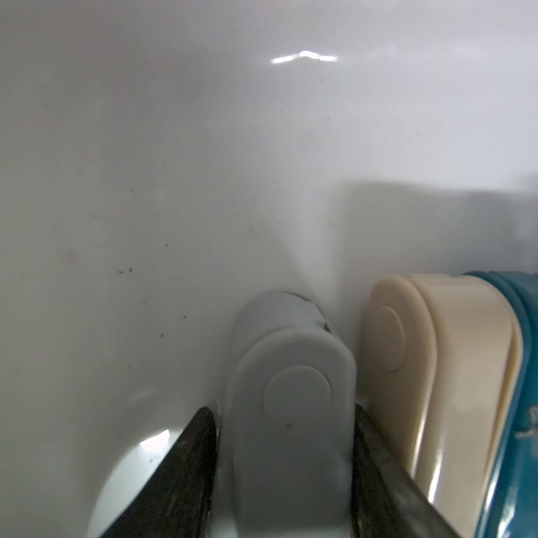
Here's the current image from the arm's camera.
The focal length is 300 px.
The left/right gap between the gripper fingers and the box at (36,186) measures 5.9 centimeters left.
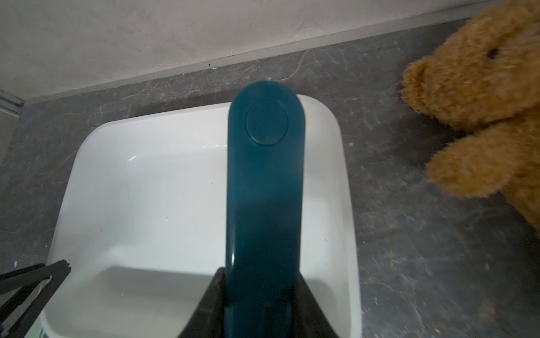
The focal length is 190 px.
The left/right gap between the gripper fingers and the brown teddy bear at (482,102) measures 20.7 centimeters right.
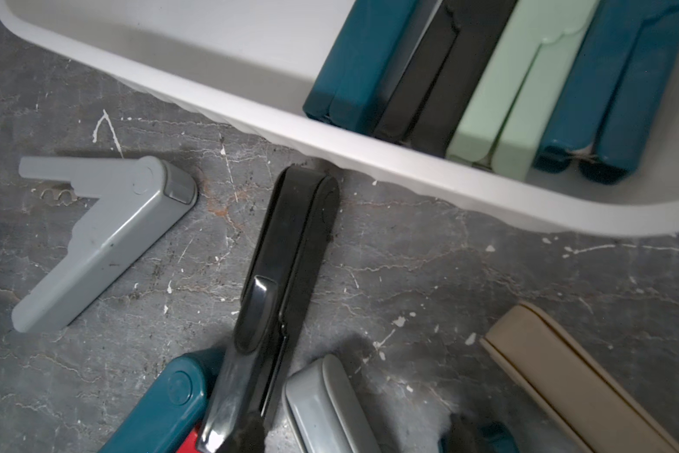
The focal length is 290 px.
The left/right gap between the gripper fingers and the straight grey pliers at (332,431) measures 1.3 centimeters left.
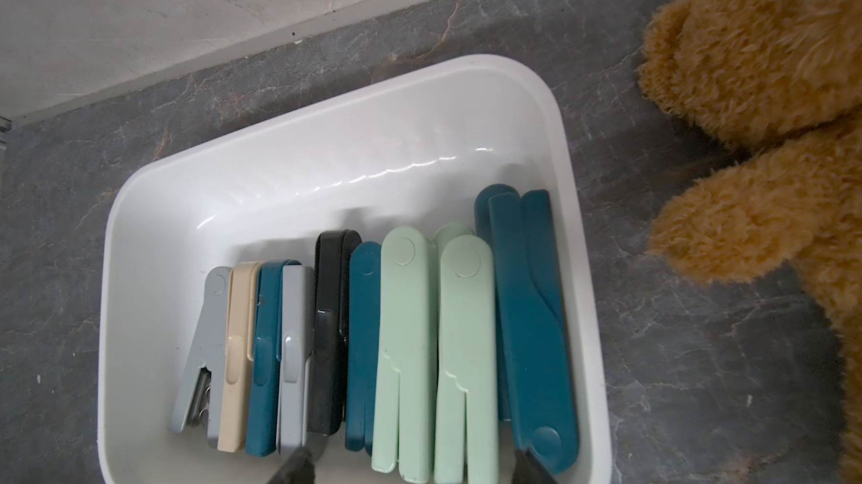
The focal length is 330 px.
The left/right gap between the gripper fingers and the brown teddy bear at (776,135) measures 17.7 centimeters right.
